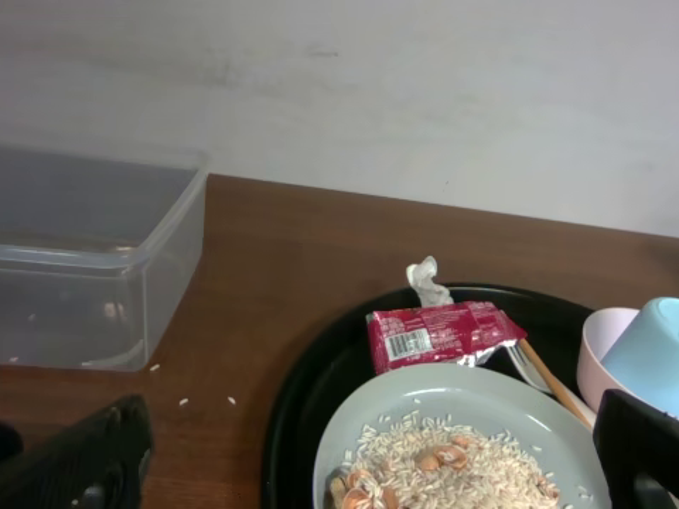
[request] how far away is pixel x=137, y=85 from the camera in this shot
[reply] 0.570 meters.
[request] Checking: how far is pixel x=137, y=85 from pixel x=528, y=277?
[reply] 0.509 meters.
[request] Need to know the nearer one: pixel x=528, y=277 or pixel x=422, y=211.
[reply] Pixel x=528, y=277.
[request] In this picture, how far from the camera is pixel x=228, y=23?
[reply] 0.530 meters.
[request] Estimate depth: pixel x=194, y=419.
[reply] 0.291 meters.
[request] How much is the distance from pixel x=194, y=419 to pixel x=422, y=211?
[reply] 0.398 meters.
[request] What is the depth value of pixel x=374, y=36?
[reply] 0.527 meters.
